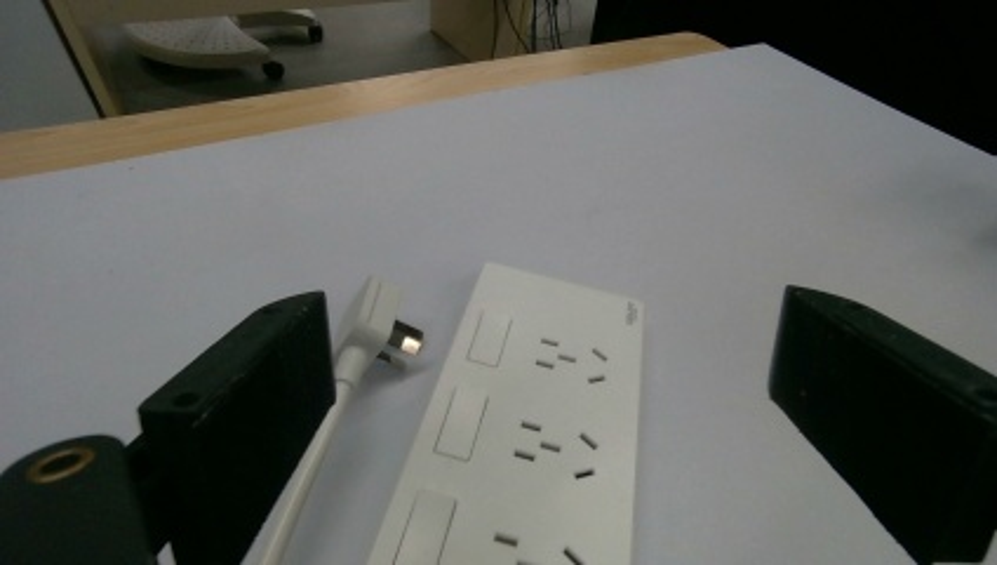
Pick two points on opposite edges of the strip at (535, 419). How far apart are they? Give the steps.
Physical span ≈ 8.6 cm
Edge pixels: (427, 414), (639, 425)
Span in pixels = √((639 − 427)² + (425 − 414)²) = 212 px
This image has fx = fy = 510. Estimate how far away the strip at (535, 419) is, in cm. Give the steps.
Distance from the camera = focal length × physical span ÷ span in pixels = 510 × 8.6 ÷ 212 = 20.7 cm
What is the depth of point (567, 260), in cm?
30.9
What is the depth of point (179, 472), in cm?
6.2
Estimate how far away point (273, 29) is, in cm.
181.8
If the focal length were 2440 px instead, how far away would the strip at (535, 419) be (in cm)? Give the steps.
Distance from the camera = focal length × physical span ÷ span in pixels = 2440 × 8.6 ÷ 212 = 99.0 cm
